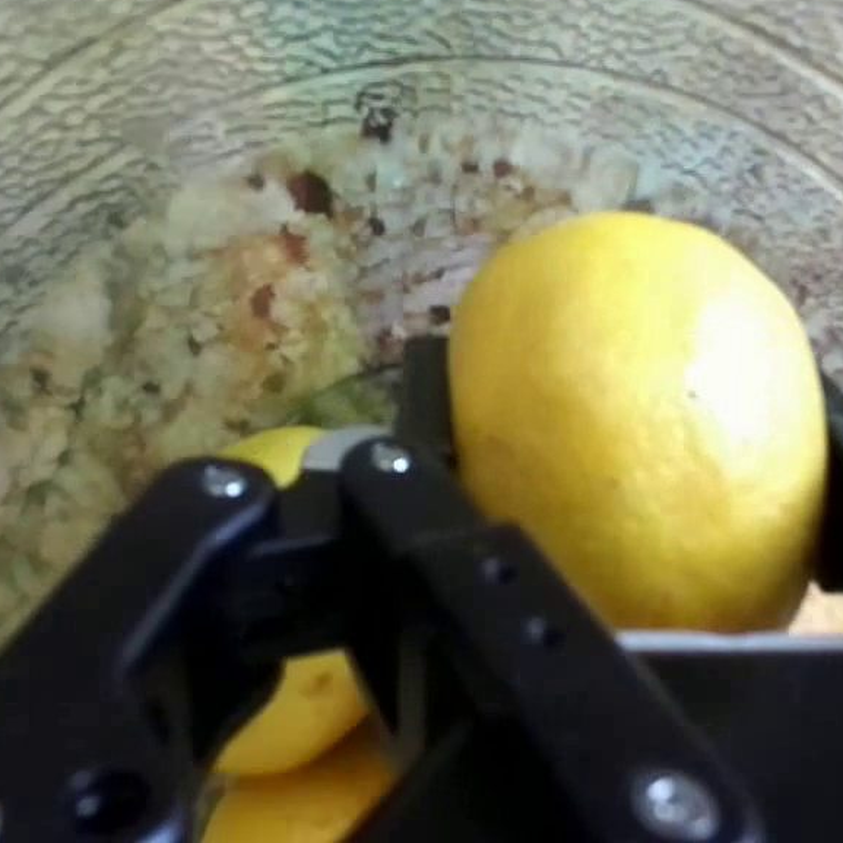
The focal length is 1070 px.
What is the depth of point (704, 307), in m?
0.136
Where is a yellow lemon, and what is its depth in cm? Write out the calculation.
Pixel: (637, 420)
Edge pixels: (453, 422), (826, 422)
Size in the image = 826 − 453 = 373 px
Physical size ≈ 4.8 cm
Distance from the camera = focal length × physical size / size in the image = 1070 × 4.8 / 373 = 13.8 cm
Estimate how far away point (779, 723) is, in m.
0.087
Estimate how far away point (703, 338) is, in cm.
13.3
